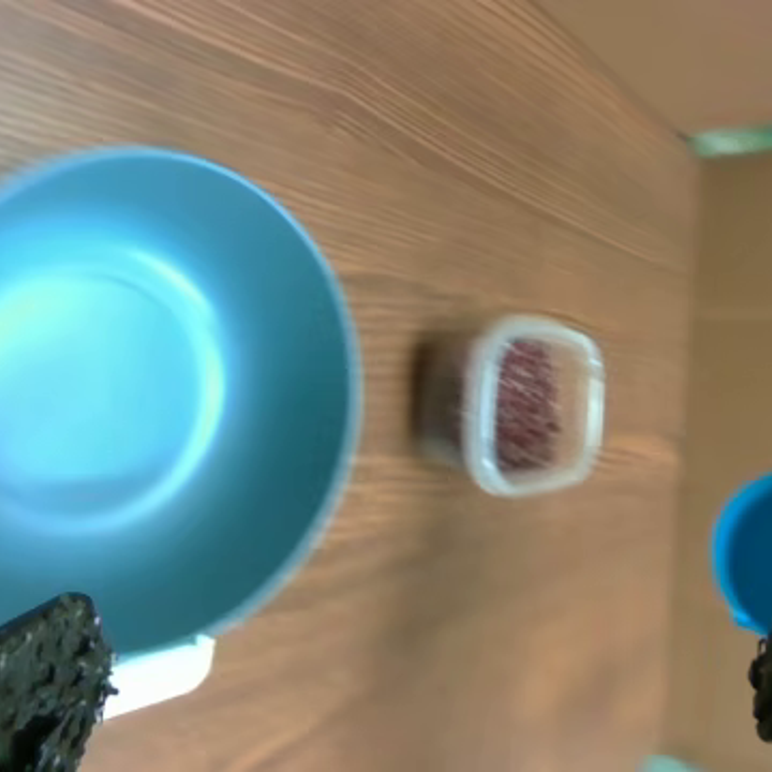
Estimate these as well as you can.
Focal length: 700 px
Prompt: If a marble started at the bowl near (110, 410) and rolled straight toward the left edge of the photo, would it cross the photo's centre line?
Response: no

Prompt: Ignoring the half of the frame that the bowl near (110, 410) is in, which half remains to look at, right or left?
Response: right

